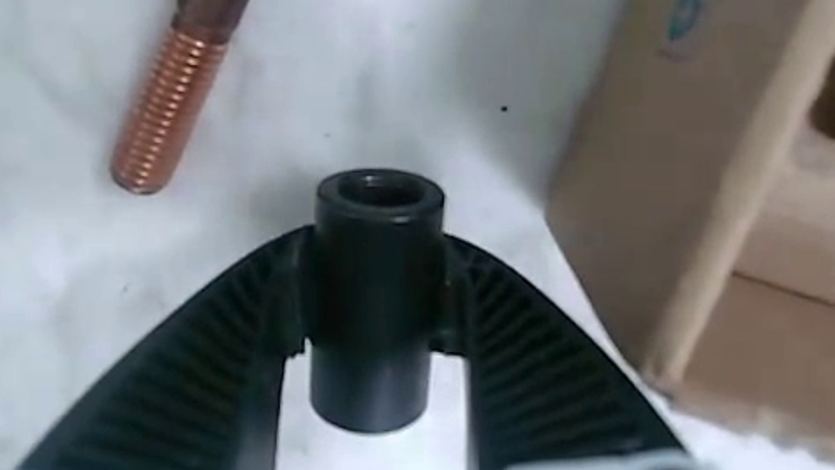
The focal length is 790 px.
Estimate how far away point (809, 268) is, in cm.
13.6
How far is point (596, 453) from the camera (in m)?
0.083
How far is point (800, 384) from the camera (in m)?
0.102
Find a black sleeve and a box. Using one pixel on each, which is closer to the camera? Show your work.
Black sleeve: at (374, 294), depth ≈ 11.4 cm
Box: at (746, 30), depth ≈ 8.6 cm
Compare the depths: 8.6 < 11.4
Closer to the camera: box
